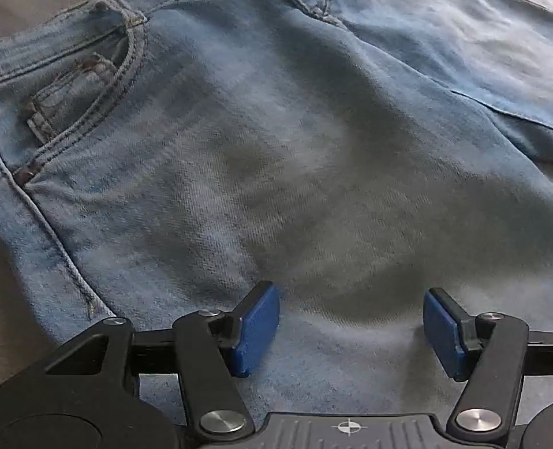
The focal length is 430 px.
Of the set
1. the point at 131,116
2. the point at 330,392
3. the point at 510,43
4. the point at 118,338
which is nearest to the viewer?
the point at 118,338

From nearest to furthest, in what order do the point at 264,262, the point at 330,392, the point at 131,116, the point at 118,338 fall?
the point at 118,338 → the point at 330,392 → the point at 264,262 → the point at 131,116

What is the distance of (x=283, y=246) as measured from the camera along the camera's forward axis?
0.17 metres

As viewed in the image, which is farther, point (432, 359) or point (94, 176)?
point (94, 176)

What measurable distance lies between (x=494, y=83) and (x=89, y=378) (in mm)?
274

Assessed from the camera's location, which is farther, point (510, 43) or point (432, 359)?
point (510, 43)

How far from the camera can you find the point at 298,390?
143 millimetres

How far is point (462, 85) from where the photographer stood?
23.3 centimetres

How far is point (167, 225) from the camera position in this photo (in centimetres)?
16.9

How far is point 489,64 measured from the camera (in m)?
0.26

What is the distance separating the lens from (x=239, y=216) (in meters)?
0.17

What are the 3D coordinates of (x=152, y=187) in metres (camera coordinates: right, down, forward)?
(-0.052, -0.015, 0.177)

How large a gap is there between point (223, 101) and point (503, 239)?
141 millimetres

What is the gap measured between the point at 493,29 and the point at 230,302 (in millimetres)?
282

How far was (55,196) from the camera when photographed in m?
0.17

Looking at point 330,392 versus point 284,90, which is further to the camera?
point 284,90

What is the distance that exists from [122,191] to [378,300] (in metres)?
0.11

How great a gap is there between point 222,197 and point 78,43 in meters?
0.13

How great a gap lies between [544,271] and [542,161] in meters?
0.08

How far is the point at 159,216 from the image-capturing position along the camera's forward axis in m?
0.17

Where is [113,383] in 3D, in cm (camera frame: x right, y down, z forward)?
(-3.2, 3.0, 7.5)

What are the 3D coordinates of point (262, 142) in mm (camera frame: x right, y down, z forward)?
(-6, -36, 189)

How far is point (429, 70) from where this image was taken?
0.23 meters
